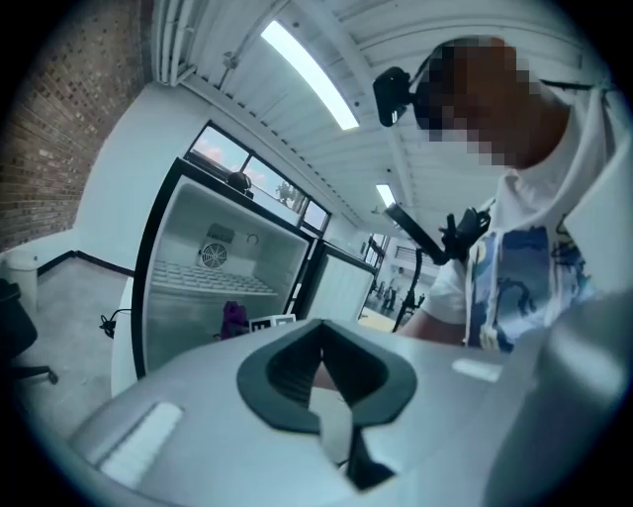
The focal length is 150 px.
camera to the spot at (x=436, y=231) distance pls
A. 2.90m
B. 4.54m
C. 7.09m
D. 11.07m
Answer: A
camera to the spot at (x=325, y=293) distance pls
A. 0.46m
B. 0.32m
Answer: A
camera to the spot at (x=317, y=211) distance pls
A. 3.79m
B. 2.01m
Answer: A
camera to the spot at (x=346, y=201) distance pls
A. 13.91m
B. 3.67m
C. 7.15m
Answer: B
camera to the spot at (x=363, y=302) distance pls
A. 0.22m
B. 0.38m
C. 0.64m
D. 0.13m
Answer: C
